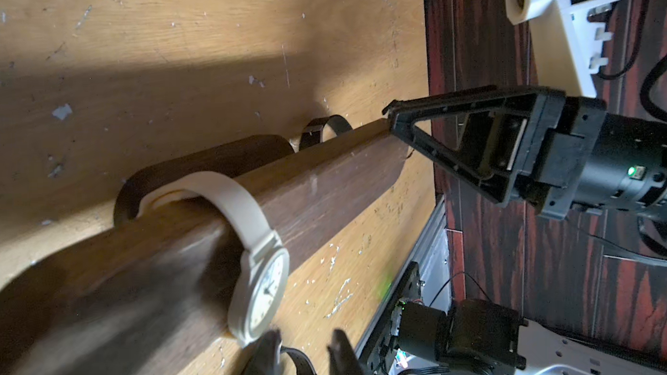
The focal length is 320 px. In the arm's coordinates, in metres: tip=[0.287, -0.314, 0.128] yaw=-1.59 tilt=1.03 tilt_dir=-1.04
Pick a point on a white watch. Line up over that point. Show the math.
White watch: pixel (259, 289)
Spot straight below the gripper: (242, 322)
Offset right in the image ≈ 0.002 m
Offset up in the image ≈ 0.011 m
Image right, in the arm's axes = (cos(yaw), sin(yaw)) = (cos(-1.59), sin(-1.59)) = (-0.019, -1.000)
Image up, in the arm's axes = (-sin(yaw), cos(yaw)) = (1.000, -0.019)
Move = offset right × image right + offset up × image up = 0.002 × (-0.019, -1.000) + 0.011 × (1.000, -0.019) = (0.011, -0.002) m
Goal = tip + move = (0.287, -0.314) + (0.011, -0.002) = (0.298, -0.316) m
Length of the move = √(0.011² + (-0.002)²) = 0.011 m
Already lined up (within 0.02 m)? 0.011 < 0.02, so yes
